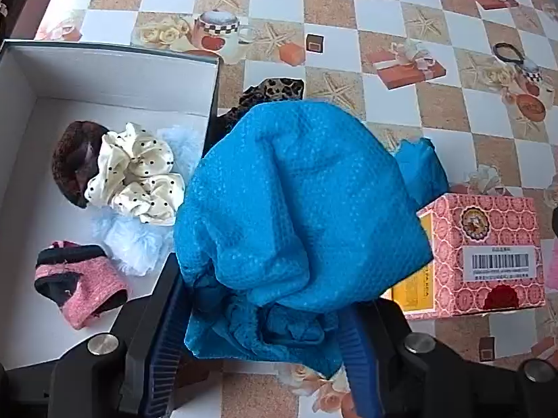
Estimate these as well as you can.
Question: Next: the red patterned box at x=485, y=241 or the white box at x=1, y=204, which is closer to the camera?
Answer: The red patterned box, it seems.

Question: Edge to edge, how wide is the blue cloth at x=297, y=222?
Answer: Something like 4.8 cm.

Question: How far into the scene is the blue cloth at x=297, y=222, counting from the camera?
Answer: Its depth is about 9.3 cm.

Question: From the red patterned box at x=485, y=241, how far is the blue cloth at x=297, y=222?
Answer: About 18.8 cm, straight-line.

